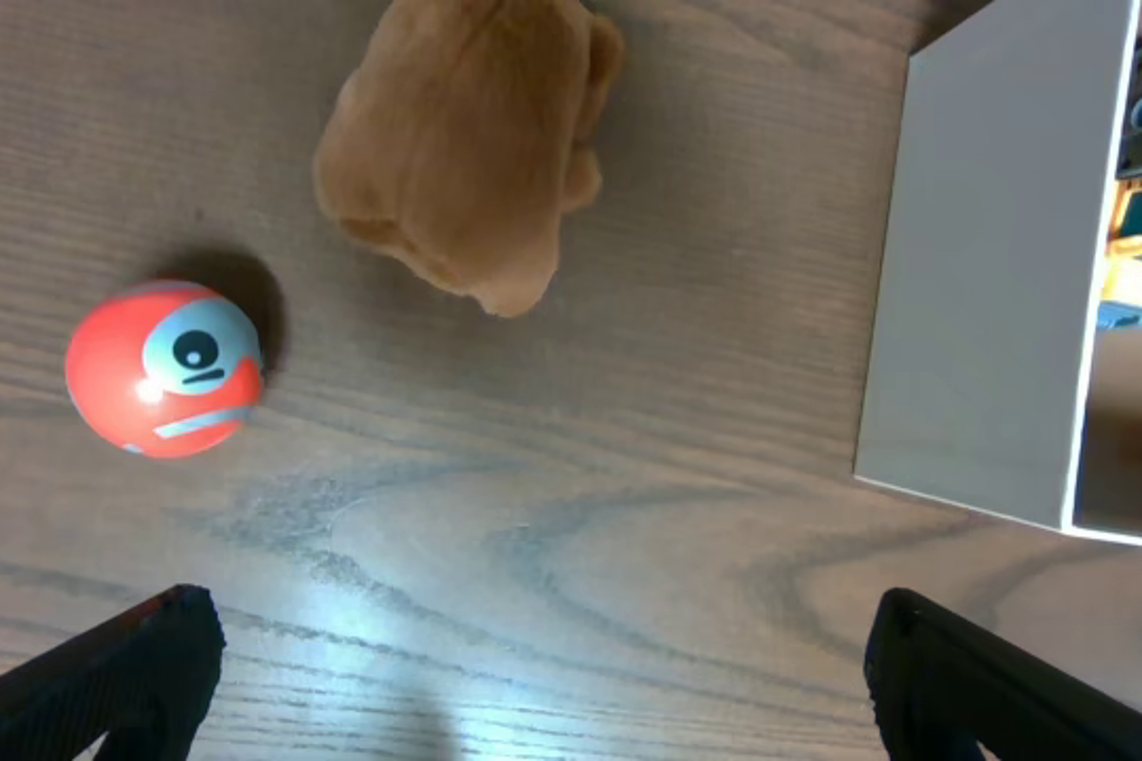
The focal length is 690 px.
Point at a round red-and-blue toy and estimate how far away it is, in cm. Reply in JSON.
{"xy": [163, 347], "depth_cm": 20.6}
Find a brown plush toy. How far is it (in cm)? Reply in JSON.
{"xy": [455, 165], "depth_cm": 20.0}
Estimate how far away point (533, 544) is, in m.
0.281
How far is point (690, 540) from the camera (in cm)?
29.0
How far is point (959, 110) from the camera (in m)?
0.259
